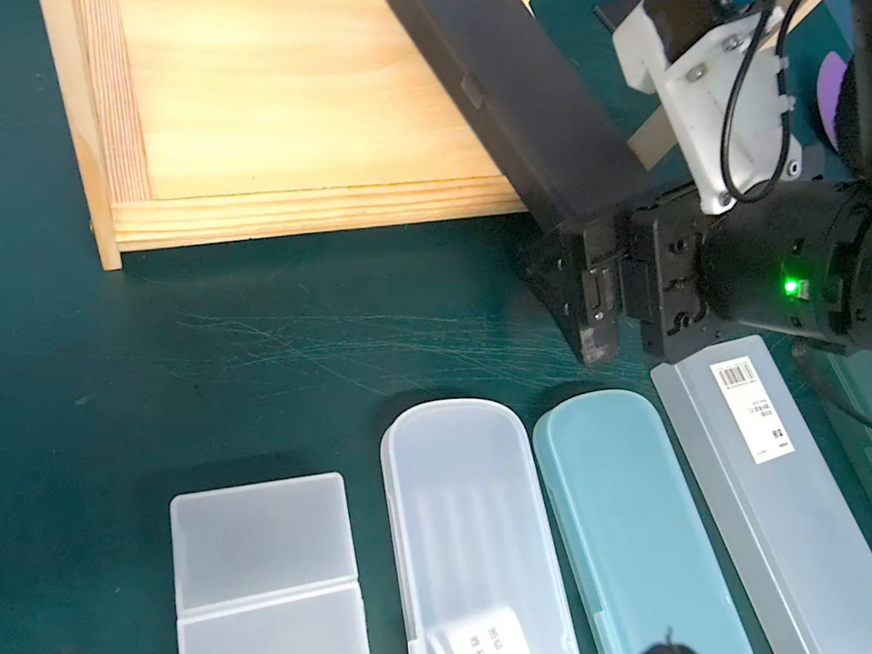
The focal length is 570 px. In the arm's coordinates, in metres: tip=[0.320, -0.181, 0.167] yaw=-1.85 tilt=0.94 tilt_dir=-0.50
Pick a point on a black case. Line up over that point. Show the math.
Black case: at (515, 77)
Where the gripper would land: (268, 626)
Gap right in the picture: about 0.118 m
Gap up in the picture: about 0.264 m
Picture right, in the arm's axes = (cos(yaw), sin(yaw)) = (cos(-1.85), sin(-1.85)) = (-0.276, -0.961)
Picture up, in the arm's axes = (-sin(yaw), cos(yaw)) = (0.961, -0.276)
Move = gap right * picture right + gap up * picture up = 0.118 * (-0.276, -0.961) + 0.264 * (0.961, -0.276) = (0.221, -0.186) m
Goal = tip + move = (0.320, -0.181) + (0.221, -0.186) = (0.541, -0.367) m
Length of the move = sqrt(0.221^2 + (-0.186)^2) = 0.289 m
Lined up to begin with (within 0.02 m)? 0.289 >= 0.02, so no
